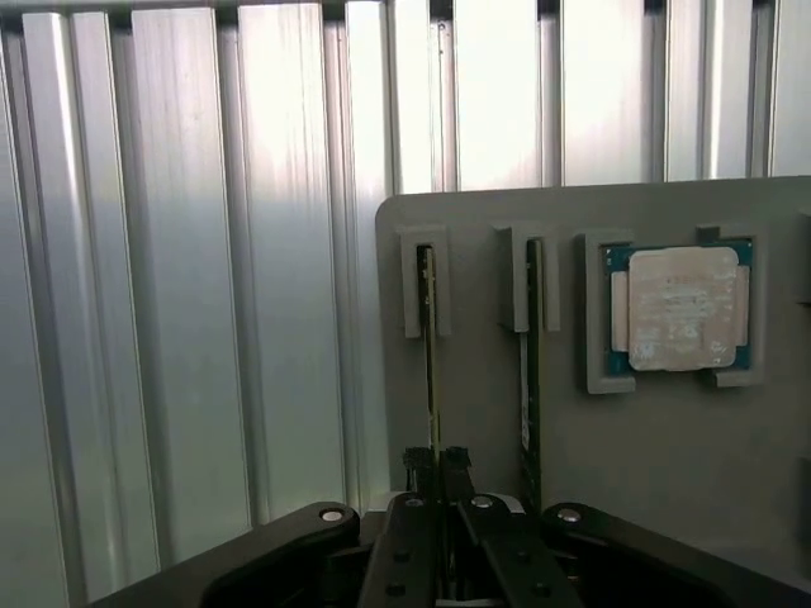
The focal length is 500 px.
The gray holder at column 660, row 469 is the target; the vertical direction the processor chip needs to travel in the image is down.
To sit at the horizontal centre of the frame, the processor chip should move left.
To be in the horizontal centre of the wrist-camera image, the gray holder at column 660, row 469 would need to be nudged to the left.
